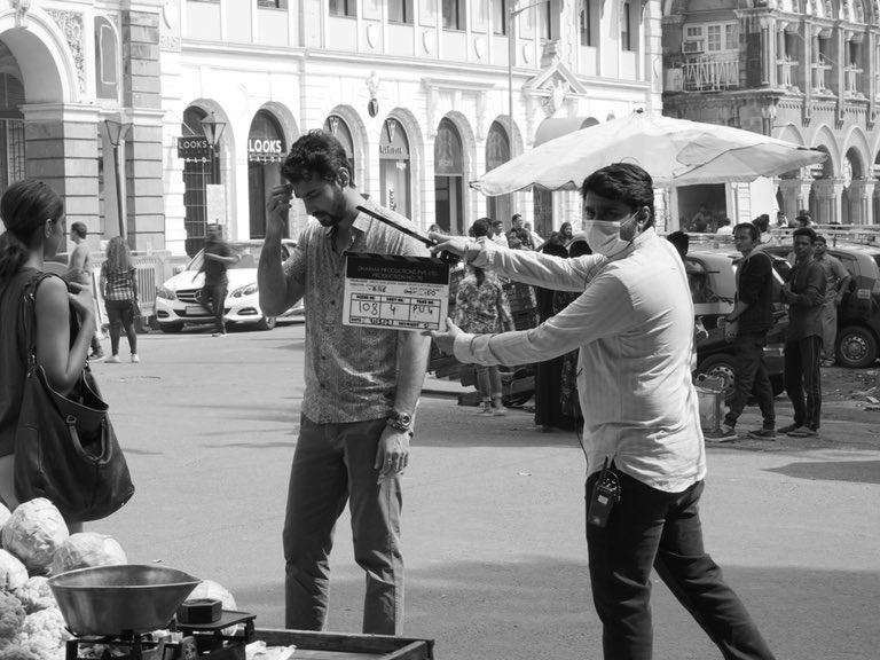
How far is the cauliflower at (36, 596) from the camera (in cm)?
449.2
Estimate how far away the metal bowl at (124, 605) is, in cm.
368.8
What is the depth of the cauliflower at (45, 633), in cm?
400.0
